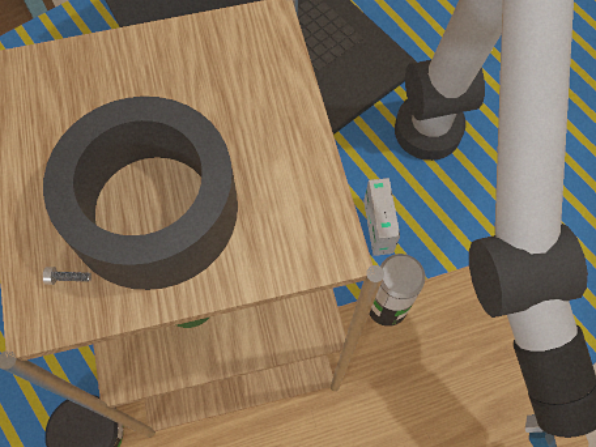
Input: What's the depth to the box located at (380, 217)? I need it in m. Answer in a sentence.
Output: Along the camera's viewing axis, the box located at (380, 217) is 0.855 m out.
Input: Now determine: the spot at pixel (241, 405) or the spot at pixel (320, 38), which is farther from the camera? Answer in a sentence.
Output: In this photo, of the spot at pixel (241, 405) and the spot at pixel (320, 38), the more distant one is the spot at pixel (320, 38).
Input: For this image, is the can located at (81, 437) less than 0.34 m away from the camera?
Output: No.
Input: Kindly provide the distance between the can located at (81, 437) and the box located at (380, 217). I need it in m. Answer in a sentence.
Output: The distance from the can located at (81, 437) to the box located at (380, 217) is 0.444 m.
